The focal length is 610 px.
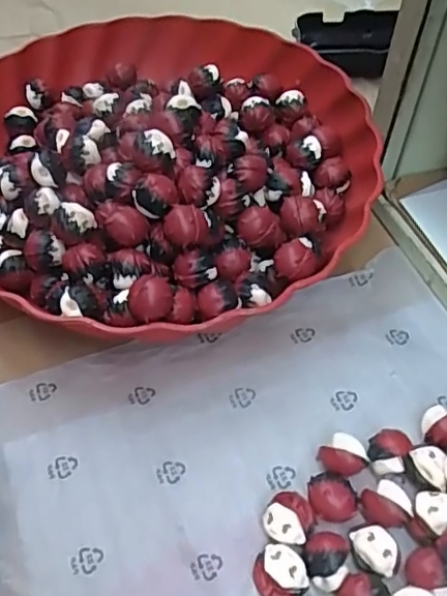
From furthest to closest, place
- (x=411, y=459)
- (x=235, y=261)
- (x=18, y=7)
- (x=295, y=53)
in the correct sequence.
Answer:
(x=18, y=7) > (x=295, y=53) > (x=235, y=261) > (x=411, y=459)

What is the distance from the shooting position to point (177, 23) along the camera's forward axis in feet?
1.288

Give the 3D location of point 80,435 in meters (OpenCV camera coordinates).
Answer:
(-0.064, 0.061, 0.278)

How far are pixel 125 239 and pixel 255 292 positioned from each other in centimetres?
6.4

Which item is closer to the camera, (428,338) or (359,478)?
(359,478)

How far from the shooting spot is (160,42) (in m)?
0.395

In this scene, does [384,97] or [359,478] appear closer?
[359,478]

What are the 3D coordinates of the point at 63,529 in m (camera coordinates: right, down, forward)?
(-0.065, 0.092, 0.253)

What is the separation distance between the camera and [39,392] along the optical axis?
289 millimetres

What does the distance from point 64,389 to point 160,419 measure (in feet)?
0.161

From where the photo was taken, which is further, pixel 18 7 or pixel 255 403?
pixel 18 7

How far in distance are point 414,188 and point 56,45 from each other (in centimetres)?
23.8

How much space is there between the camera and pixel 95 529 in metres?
0.254

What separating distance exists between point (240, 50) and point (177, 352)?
0.686ft

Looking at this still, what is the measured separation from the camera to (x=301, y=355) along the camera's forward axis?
304 millimetres

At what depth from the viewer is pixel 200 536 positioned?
0.255 metres

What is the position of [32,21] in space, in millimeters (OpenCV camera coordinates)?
(-150, -217, 456)

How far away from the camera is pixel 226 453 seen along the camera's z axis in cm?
27.5

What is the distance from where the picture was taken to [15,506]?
0.849ft

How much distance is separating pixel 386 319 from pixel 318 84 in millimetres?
152

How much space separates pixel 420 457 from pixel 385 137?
0.161m

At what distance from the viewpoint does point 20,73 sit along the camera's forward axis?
368 mm

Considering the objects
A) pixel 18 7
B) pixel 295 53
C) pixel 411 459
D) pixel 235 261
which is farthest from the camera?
pixel 18 7
